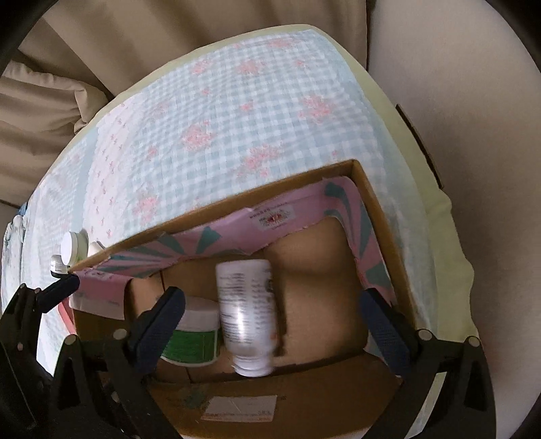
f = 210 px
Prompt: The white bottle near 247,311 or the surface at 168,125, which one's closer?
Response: The white bottle near 247,311

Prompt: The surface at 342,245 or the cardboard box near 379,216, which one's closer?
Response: The cardboard box near 379,216

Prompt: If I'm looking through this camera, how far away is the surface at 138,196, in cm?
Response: 26.5 centimeters

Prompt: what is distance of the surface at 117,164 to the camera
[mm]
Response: 298 millimeters

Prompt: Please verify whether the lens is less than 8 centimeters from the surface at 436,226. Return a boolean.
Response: False

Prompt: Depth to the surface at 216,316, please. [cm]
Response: 16.9 centimeters

